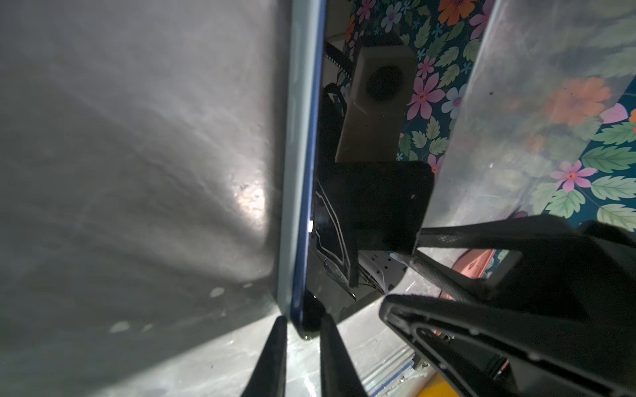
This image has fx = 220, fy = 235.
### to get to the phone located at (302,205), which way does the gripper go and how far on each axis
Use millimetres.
Left 0 mm; up 52 mm; forward 6 mm.

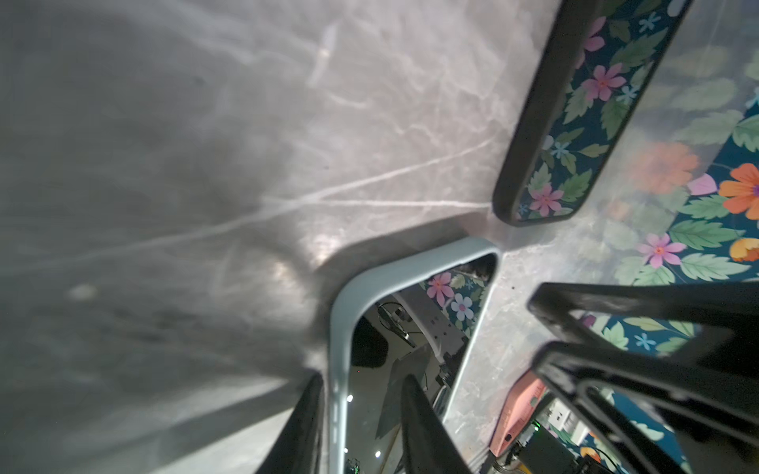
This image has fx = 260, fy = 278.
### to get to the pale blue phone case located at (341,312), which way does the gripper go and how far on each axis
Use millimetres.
Left 6 mm; up 34 mm; forward 1 mm.

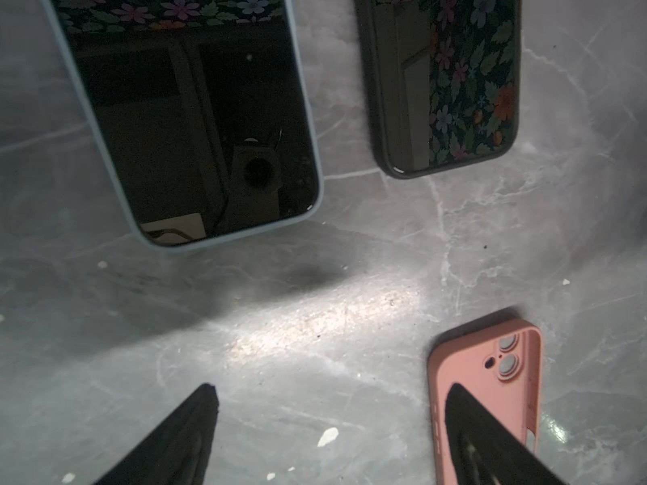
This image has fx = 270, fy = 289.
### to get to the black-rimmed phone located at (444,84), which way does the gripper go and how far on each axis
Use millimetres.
Right 51 mm; up 94 mm; forward 76 mm.

